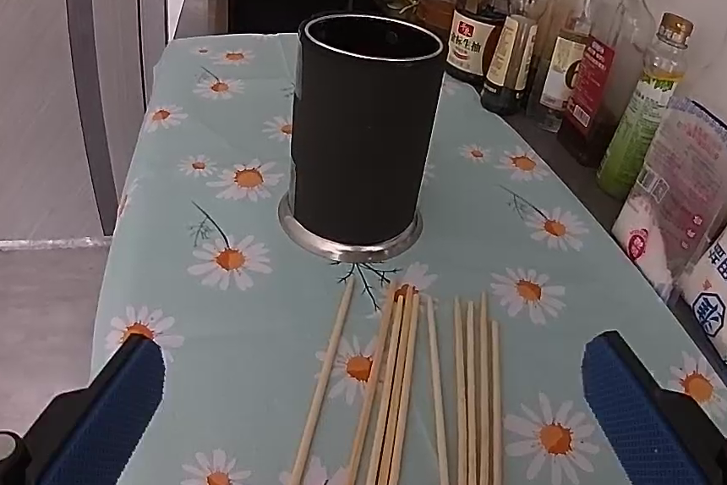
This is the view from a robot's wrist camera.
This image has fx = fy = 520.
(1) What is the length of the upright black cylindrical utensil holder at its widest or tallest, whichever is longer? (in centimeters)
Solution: roughly 18.2 cm
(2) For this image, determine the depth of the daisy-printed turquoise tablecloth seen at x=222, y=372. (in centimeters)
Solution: roughly 30.1 cm
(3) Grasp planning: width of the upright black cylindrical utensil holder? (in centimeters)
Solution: roughly 9.9 cm
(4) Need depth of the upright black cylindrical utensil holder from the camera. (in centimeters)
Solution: roughly 34.8 cm
